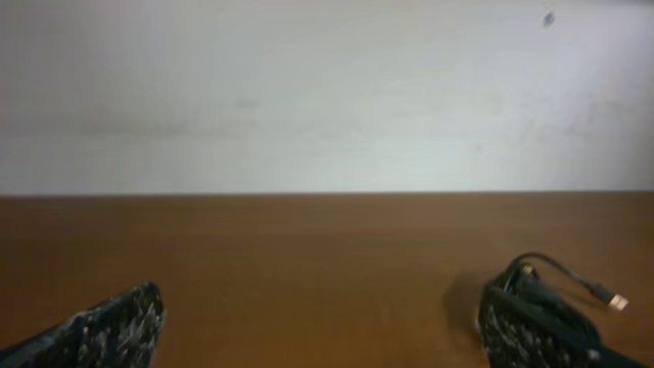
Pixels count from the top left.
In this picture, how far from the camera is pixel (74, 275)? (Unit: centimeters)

40.1cm

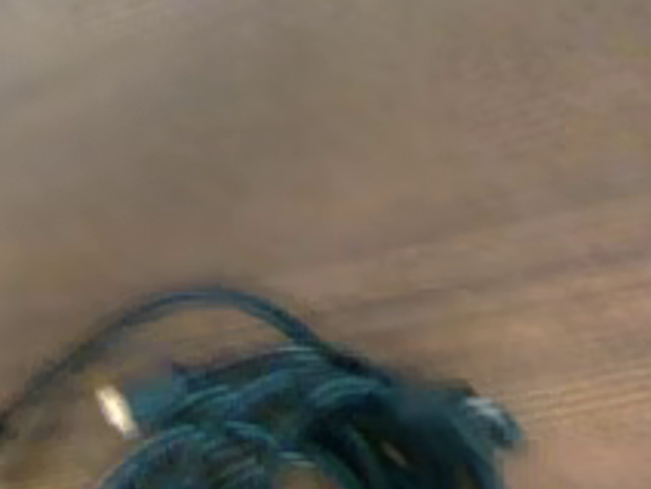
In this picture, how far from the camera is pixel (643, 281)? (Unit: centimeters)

28.4cm

